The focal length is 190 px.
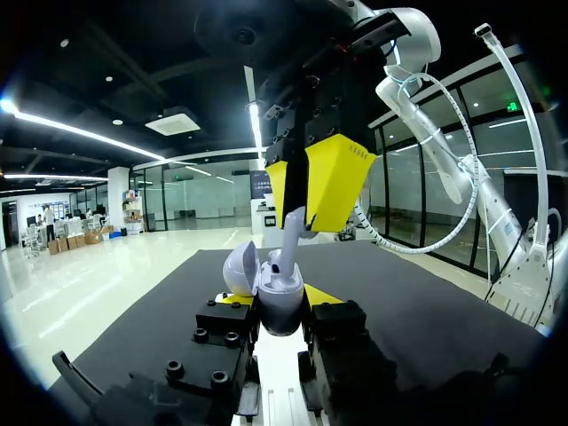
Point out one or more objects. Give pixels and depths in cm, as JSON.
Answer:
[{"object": "earbud", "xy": [289, 238], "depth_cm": 8.4}, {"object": "open case", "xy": [280, 312], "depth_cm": 8.9}]

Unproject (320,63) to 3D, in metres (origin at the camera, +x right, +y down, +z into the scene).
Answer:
(0.017, -0.078, 0.071)

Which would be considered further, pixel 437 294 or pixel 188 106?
pixel 188 106

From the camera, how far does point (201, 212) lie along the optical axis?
4.64 metres

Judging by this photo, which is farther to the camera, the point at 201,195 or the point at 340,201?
the point at 201,195

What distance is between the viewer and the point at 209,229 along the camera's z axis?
15.140 feet

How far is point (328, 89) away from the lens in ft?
0.23

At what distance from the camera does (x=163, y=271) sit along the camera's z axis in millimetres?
1996

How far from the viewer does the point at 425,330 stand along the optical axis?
0.568 ft

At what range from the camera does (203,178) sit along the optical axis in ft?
15.26

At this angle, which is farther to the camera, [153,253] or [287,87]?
[153,253]

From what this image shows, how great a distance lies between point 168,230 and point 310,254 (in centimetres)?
529.3

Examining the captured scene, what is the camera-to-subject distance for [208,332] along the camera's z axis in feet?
0.21

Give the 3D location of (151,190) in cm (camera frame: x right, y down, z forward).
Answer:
(-407.0, -77.2, 451.4)

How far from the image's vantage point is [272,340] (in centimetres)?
21.5

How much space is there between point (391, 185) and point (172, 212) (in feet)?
17.87

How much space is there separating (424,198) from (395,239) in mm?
955

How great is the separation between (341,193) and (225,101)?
3316mm
